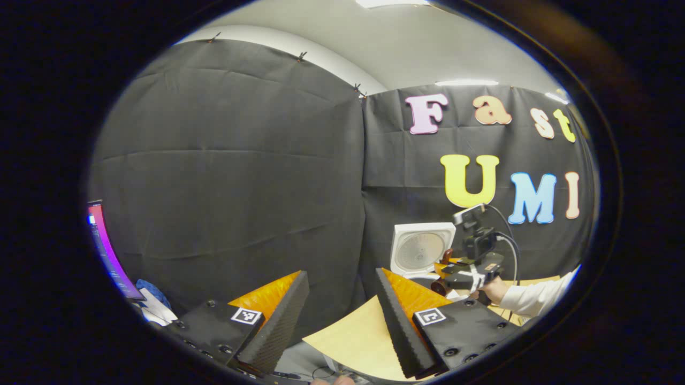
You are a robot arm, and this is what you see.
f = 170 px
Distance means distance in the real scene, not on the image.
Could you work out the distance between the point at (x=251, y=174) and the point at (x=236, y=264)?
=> 42.7 cm
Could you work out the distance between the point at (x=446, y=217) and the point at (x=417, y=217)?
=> 19.1 cm
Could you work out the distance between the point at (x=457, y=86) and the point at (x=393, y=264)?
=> 137.7 cm
